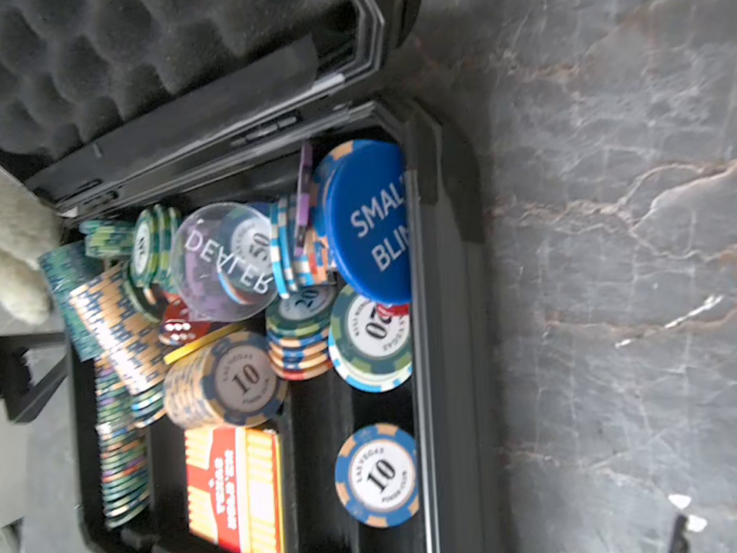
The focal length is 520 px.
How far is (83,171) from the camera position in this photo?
0.302m

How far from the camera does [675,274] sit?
0.153 metres

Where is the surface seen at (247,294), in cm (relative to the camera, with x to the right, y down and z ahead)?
(-5.3, 0.8, 24.1)

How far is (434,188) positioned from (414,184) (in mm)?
11

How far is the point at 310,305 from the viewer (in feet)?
0.730

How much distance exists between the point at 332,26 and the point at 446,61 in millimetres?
59

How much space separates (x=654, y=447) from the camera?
0.517 feet

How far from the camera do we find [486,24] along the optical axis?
0.648ft

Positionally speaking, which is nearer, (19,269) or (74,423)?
(74,423)

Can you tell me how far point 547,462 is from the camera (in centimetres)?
18.4

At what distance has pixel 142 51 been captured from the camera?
22.9 centimetres

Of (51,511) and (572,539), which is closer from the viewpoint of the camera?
(572,539)

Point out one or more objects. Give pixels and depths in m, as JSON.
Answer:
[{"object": "card deck", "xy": [237, 494], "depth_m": 0.276}]

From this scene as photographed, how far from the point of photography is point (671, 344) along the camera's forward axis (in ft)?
0.504

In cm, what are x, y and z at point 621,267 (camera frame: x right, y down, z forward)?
(8.5, -0.3, 16.4)

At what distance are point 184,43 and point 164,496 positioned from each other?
260mm

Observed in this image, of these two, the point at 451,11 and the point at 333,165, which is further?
the point at 451,11

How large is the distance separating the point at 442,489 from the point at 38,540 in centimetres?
64.1
